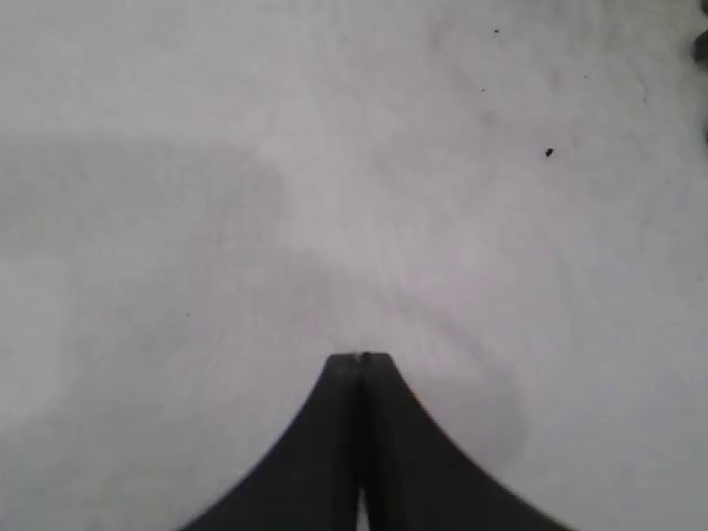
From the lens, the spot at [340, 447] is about 8.0 cm away.
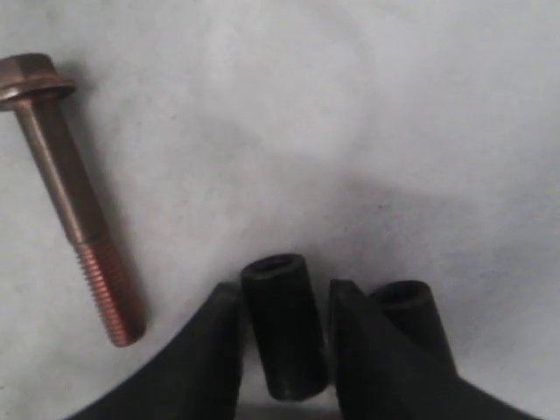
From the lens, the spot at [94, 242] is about 10.9 cm away.
